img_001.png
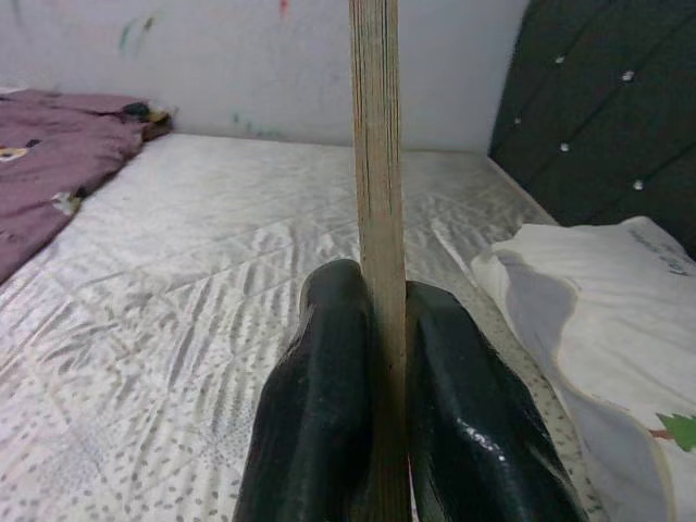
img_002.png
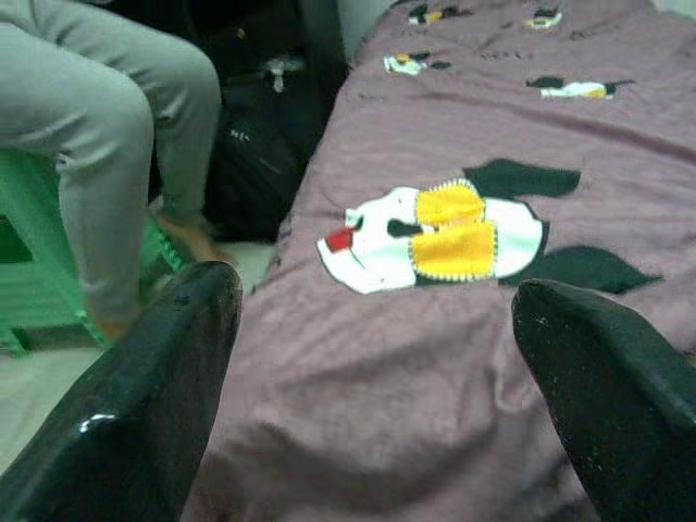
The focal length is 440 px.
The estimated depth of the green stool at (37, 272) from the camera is 85 centimeters.
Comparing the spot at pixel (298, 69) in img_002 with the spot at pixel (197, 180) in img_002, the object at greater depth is the spot at pixel (298, 69) in img_002.
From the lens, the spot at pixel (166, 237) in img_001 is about 86 centimeters away.
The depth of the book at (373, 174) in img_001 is 9 centimeters.
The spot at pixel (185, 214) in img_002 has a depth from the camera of 102 centimeters.
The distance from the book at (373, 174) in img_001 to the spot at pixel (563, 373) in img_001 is 53 centimeters.
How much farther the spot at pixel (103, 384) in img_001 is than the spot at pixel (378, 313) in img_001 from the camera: 47 centimeters.
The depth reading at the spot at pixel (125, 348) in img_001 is 61 centimeters.
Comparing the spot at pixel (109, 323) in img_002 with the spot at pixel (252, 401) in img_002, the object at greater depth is the spot at pixel (109, 323) in img_002.
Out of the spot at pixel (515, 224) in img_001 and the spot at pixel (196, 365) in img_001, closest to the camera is the spot at pixel (196, 365) in img_001.
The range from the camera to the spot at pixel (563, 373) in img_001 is 53 centimeters.
